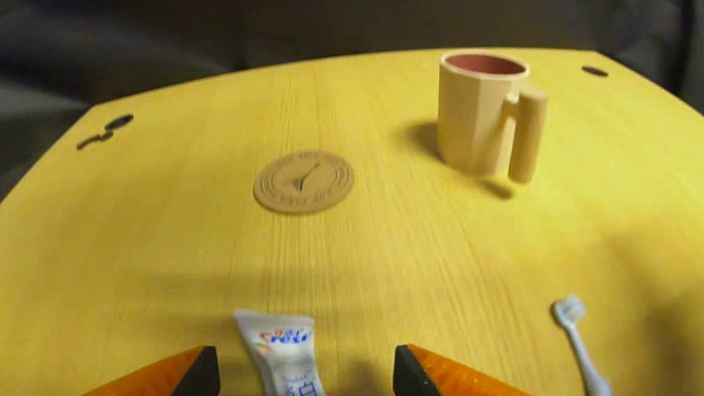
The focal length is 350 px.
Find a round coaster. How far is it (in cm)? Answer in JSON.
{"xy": [306, 180], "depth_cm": 33.2}
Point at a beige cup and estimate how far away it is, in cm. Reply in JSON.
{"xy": [489, 102], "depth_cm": 25.1}
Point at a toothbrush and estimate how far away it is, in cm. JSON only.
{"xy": [568, 311], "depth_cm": 16.8}
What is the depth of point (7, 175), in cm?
58.7
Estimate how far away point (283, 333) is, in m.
0.196
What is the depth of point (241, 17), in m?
0.536
